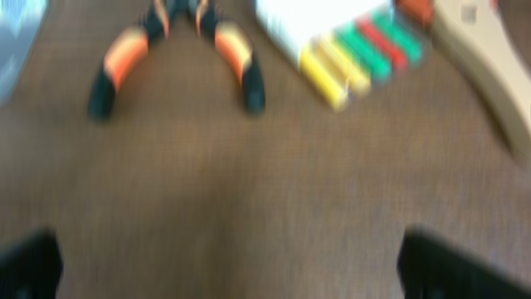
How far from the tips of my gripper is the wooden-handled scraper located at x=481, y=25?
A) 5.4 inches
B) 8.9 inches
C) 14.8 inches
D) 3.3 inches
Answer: B
